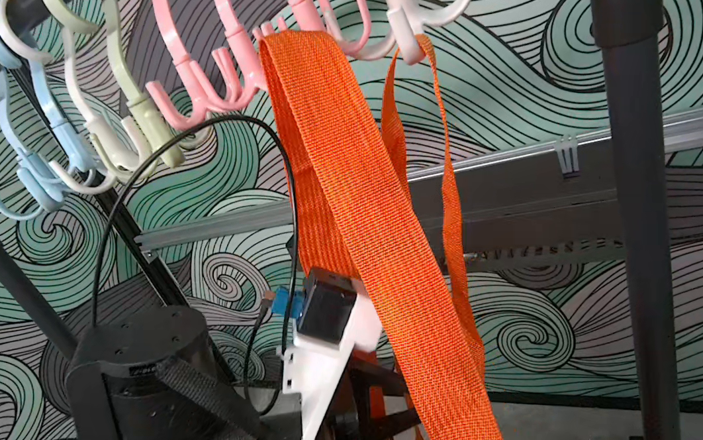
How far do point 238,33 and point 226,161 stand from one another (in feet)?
1.688

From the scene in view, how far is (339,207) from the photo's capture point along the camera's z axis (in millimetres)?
211

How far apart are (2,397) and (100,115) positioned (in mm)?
659

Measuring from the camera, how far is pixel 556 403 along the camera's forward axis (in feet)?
2.316

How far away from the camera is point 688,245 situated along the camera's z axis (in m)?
0.548

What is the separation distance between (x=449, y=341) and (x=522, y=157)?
390 millimetres

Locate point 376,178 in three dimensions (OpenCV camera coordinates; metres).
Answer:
(0.012, -0.018, 0.216)

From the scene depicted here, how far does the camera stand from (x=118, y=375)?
22.0cm

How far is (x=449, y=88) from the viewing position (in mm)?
573

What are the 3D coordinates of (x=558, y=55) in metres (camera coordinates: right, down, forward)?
(0.226, -0.165, 0.512)

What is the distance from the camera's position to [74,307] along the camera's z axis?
83.6 cm

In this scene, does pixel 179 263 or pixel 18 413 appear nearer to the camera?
pixel 18 413

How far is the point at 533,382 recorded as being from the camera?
28.79 inches

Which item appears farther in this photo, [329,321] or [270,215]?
[270,215]

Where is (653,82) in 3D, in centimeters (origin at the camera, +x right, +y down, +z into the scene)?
(13.5, -5.7, 21.1)

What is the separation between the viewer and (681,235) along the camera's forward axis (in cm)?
54.5

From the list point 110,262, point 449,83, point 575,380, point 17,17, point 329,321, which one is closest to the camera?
point 329,321

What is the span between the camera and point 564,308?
0.653m

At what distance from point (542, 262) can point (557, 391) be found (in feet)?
1.252

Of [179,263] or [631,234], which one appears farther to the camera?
[179,263]

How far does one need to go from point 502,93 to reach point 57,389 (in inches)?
34.41

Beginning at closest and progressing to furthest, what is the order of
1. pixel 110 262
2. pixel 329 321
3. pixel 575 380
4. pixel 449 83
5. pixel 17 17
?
1. pixel 329 321
2. pixel 17 17
3. pixel 449 83
4. pixel 575 380
5. pixel 110 262

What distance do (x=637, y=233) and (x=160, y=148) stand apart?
11.79 inches
